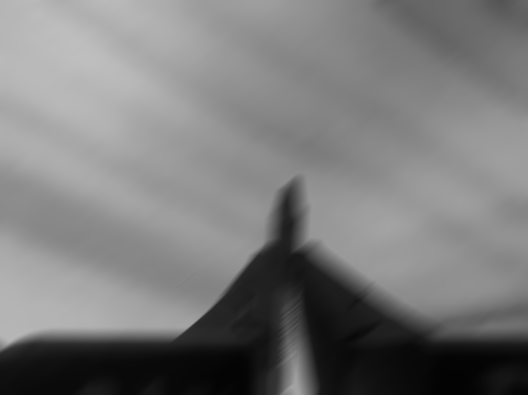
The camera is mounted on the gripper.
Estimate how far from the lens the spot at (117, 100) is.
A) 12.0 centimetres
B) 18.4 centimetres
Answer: A
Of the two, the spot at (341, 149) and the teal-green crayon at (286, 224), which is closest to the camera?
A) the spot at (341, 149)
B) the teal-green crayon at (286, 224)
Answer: B
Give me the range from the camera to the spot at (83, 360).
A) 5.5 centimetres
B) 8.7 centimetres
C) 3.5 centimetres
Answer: C
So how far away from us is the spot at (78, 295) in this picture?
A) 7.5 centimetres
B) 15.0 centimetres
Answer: B
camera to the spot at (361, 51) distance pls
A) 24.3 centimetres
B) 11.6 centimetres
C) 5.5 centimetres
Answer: B
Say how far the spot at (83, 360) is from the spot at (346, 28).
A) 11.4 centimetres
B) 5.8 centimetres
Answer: A
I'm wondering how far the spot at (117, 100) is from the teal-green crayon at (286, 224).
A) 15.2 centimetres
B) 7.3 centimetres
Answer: B
